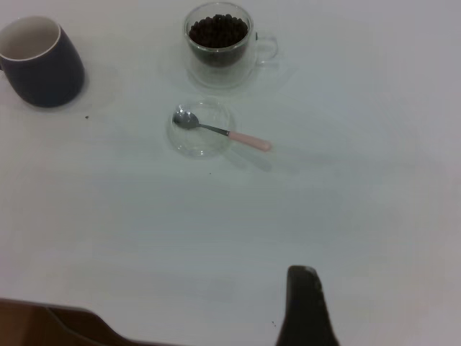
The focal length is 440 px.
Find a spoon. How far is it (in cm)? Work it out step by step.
Position in the image: (184, 119)
Endpoints: (173, 116), (270, 143)
Size in the image = sqrt((270 - 173)^2 + (143 - 116)^2) = 101 px
True size ≈ 13.3 cm
Distance = focal length * true size / size in the image = 440 * 13.3 / 101 = 57.9 cm
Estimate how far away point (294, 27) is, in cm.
63.6
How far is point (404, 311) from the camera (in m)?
0.44
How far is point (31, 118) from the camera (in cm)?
57.4
